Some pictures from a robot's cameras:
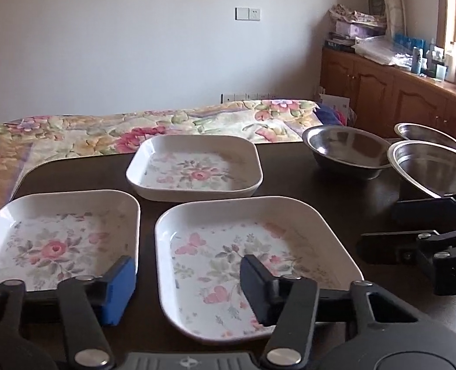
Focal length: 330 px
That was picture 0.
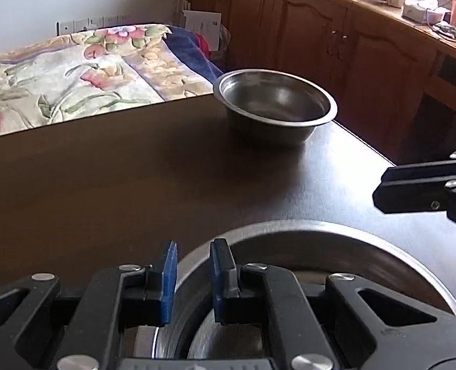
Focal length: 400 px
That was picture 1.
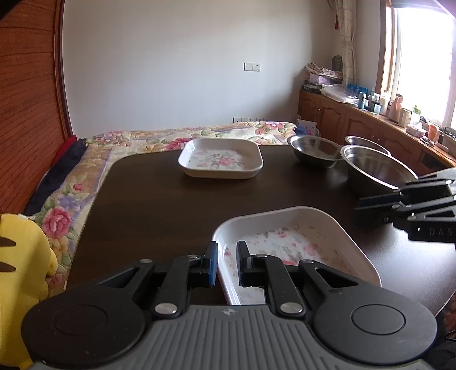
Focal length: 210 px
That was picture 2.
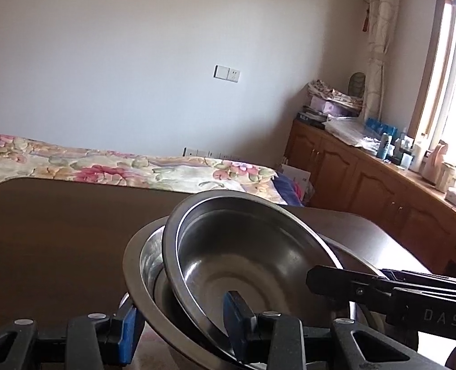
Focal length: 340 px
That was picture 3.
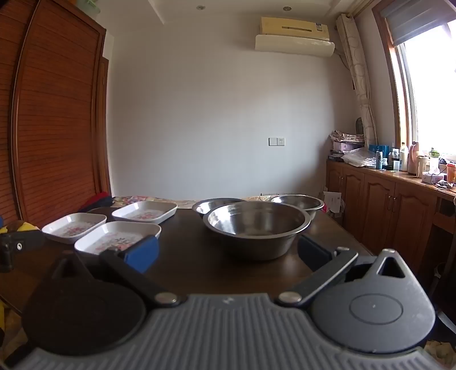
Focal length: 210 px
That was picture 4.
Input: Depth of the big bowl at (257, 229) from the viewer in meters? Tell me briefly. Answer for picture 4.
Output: Around 0.40 metres.
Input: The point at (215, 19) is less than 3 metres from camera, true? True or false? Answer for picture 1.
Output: True
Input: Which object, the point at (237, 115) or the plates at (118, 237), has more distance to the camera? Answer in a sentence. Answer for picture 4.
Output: It would be the point at (237, 115).
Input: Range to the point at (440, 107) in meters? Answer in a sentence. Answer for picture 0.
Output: The camera is 1.28 metres from the point at (440, 107).
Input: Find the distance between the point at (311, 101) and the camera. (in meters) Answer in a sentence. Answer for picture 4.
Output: That's 2.07 metres.
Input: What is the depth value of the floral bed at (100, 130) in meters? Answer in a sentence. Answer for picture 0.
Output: It's about 1.18 metres away.
